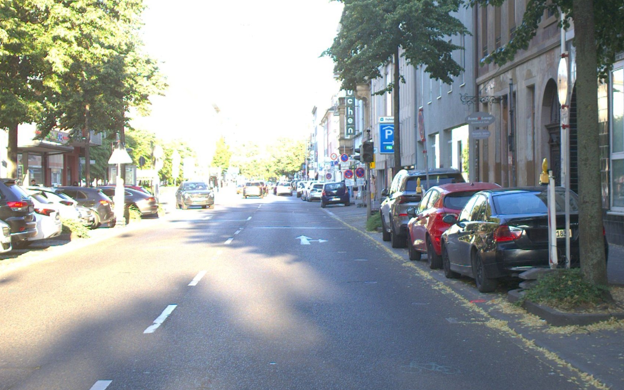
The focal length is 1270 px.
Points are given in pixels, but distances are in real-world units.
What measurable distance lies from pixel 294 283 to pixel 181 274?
237 centimetres

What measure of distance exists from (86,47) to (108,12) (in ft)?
17.3

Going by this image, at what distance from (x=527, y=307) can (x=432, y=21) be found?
20978 mm

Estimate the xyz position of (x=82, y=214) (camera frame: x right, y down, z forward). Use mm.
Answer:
(-6672, 575, 36751)

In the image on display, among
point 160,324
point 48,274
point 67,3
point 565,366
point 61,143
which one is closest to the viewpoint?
point 565,366

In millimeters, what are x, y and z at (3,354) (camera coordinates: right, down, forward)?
(-2792, 1431, 11431)

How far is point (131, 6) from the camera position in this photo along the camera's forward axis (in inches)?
1306

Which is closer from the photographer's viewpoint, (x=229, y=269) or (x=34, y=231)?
(x=229, y=269)

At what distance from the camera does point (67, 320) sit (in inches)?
563

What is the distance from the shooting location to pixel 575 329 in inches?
505

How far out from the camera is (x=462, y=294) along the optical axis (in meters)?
17.8

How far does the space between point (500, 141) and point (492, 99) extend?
3111 millimetres

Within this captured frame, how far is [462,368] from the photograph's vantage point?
10.7 meters

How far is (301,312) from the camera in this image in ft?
49.6

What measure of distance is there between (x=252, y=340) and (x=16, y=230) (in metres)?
14.2

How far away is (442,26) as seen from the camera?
122 feet

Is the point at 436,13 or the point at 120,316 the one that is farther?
the point at 436,13

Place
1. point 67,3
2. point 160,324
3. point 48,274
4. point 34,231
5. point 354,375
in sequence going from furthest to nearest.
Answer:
point 67,3, point 34,231, point 48,274, point 160,324, point 354,375

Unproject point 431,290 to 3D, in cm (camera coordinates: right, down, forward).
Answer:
(175, 138, 1849)

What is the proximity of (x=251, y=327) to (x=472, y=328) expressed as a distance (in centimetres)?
242

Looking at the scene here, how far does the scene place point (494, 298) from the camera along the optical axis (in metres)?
16.7

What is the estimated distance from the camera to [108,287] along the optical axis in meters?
18.9

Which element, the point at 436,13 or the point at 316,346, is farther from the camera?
the point at 436,13
